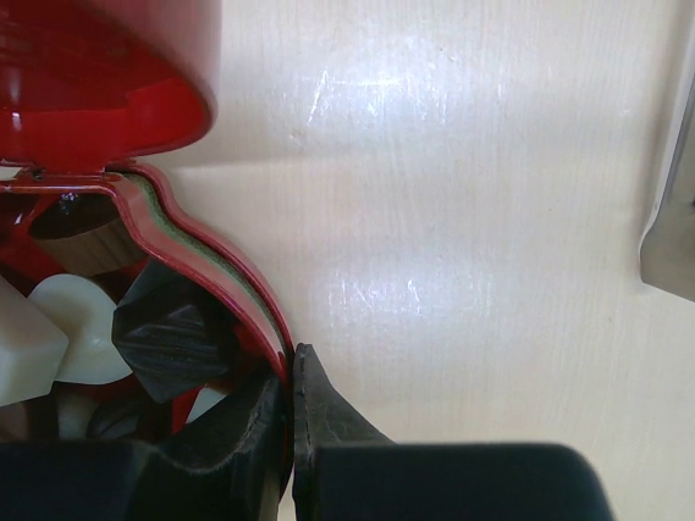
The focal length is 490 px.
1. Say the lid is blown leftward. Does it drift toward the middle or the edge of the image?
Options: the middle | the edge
the edge
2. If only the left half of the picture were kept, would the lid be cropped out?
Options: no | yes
no
